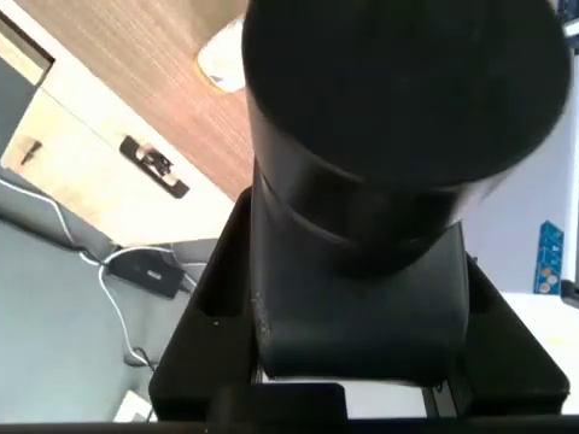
The scene depth at the point at (126, 300) is 47 inches.
The point at (215, 22) appears at a camera distance of 20 inches.
The point at (198, 88) sits 19 inches from the camera.
From the lens, the point at (226, 199) is about 20 inches away.
The estimated depth of the point at (509, 338) from the camera is 3 inches.
